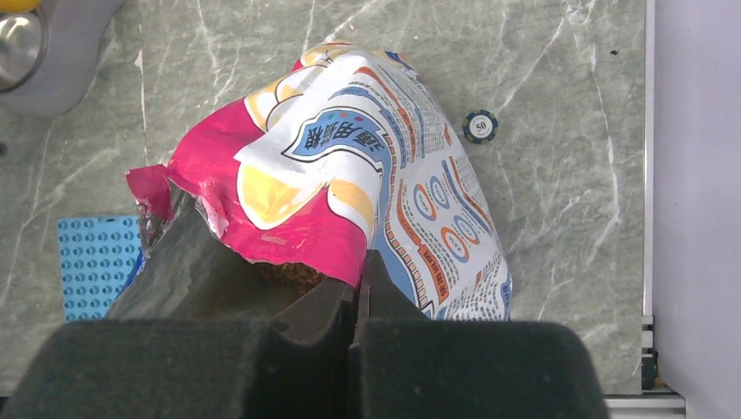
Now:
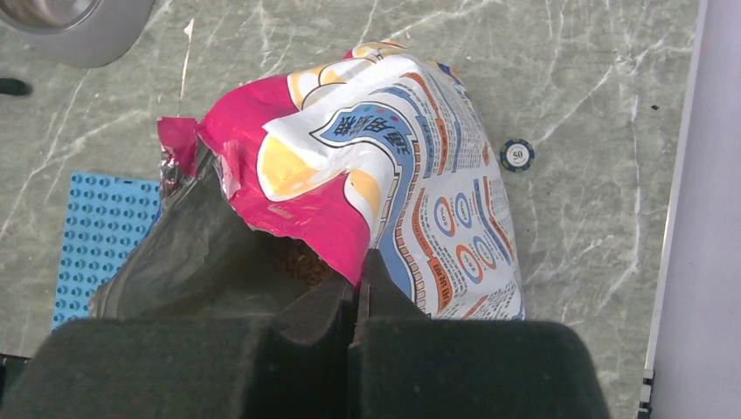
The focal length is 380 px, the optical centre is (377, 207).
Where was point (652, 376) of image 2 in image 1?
[652, 322]
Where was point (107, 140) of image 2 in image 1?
[85, 183]
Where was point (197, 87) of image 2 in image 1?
[158, 117]
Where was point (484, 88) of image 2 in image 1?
[437, 65]
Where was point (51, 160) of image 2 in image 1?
[37, 211]
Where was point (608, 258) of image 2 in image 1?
[589, 214]
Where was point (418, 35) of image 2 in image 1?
[361, 24]
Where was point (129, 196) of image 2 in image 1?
[114, 233]
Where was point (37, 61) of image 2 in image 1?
[4, 120]
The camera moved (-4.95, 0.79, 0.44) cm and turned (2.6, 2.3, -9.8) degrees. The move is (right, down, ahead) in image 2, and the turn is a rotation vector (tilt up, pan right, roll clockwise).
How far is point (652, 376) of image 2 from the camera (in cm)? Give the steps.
Match in image 1: (652, 322)
Lens distortion: small
Without the rotation = (652, 322) rotated by (-2.6, -2.3, 9.8) degrees = (609, 381)
Disparity in x = 609 - 652 = -43 px
Pixels from centre = 609 - 377 = 232 px
Depth = (focal length * move right - pixels from centre * move ahead) / disparity = (380 * (-4.95) - 232 * 0.44) / (-43) = (-1881 - 102.08) / (-43) = -1983.08 / (-43) = 46.1 cm
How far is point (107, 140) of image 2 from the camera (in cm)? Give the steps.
Match in image 1: (85, 183)
Lens distortion: small
Without the rotation = (85, 183) rotated by (-2.6, -2.3, 9.8) degrees = (69, 148)
Disparity in x = 69 - 107 = -38 px
Pixels from centre = 69 - 377 = -308 px
Depth = (focal length * move right - pixels from centre * move ahead) / disparity = (380 * (-4.95) - (-308) * 0.44) / (-38) = (-1881 - (-135.52)) / (-38) = -1745.48 / (-38) = 45.9 cm
